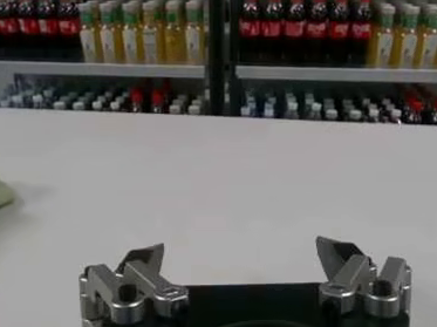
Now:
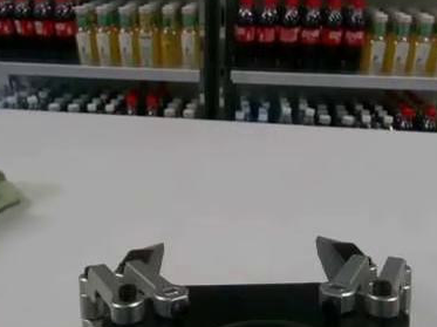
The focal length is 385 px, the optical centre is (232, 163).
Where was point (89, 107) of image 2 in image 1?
[94, 104]
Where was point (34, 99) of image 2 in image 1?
[39, 97]
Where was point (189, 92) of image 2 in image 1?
[194, 88]
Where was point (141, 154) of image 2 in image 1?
[146, 151]
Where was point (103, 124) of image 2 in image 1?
[104, 123]
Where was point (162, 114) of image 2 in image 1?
[167, 111]
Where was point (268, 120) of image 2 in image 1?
[274, 115]
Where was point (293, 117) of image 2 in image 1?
[299, 112]
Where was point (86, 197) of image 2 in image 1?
[90, 196]
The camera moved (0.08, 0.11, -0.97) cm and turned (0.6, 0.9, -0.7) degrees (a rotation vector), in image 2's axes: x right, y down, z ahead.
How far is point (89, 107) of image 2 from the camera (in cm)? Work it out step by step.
Match in image 1: (94, 104)
Lens distortion: small
Without the rotation = (94, 104) rotated by (-0.6, -0.9, 0.7) degrees = (88, 106)
Shift in x = 88 - 89 = -1 px, too small to triangulate
Depth ~ 140.5 cm
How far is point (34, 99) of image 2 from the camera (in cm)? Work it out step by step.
Match in image 1: (39, 97)
Lens distortion: small
Without the rotation = (39, 97) rotated by (-0.6, -0.9, 0.7) degrees = (33, 98)
Shift in x = 33 - 34 = -1 px, too small to triangulate
Depth ~ 140.8 cm
